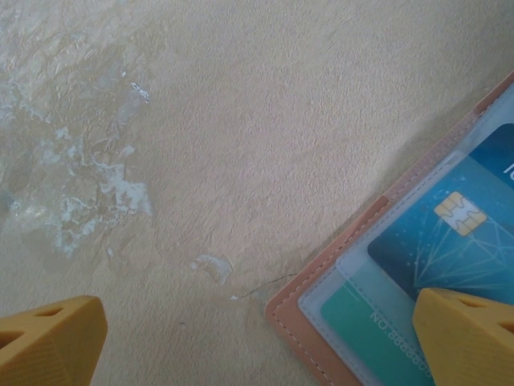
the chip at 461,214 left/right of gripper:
Right.
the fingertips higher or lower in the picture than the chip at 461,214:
Lower.
